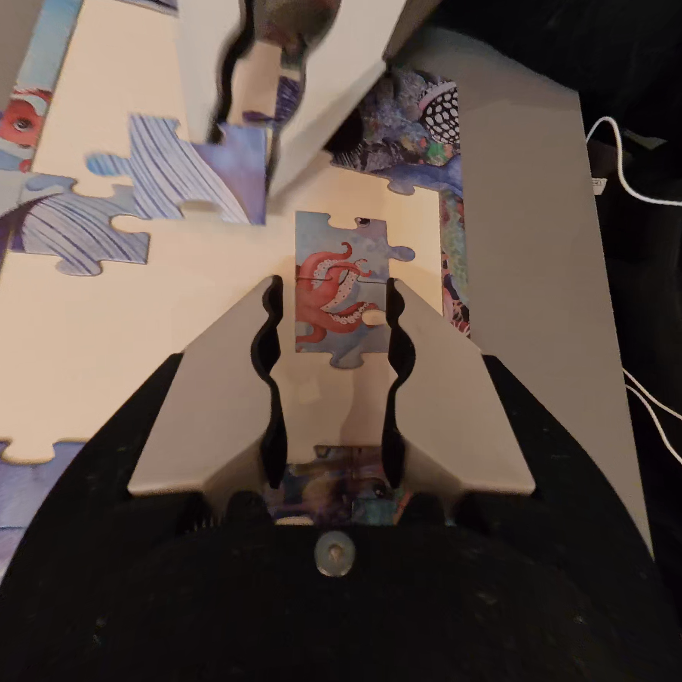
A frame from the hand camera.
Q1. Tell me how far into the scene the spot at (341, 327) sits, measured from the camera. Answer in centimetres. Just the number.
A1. 16.2

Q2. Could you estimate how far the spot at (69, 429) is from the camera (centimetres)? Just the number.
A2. 12.8

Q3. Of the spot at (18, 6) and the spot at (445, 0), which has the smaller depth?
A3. spot at (18, 6)

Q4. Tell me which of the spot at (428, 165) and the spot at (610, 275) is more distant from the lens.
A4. spot at (610, 275)

